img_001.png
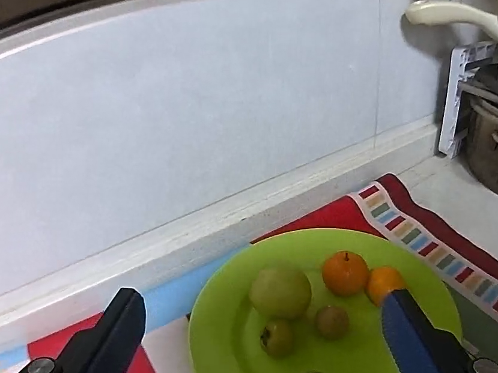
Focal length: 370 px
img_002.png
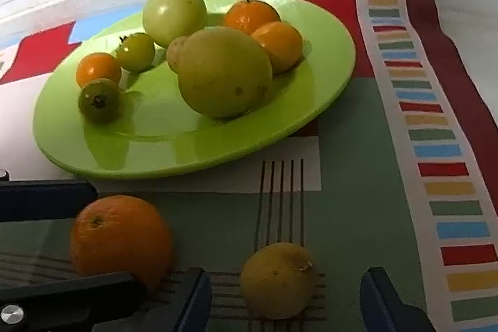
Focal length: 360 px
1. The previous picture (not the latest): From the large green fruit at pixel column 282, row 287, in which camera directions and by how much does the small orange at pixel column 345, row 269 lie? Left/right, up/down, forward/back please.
5.5cm right, 0.9cm up and 2.2cm forward
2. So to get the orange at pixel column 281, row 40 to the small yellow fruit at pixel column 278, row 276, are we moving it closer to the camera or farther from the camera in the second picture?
Closer
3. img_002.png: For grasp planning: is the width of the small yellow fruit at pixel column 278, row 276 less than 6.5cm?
Yes
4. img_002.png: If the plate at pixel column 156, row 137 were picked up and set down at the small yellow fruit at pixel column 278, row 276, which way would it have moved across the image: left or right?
Right
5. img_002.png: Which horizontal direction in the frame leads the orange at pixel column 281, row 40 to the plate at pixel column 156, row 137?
Left
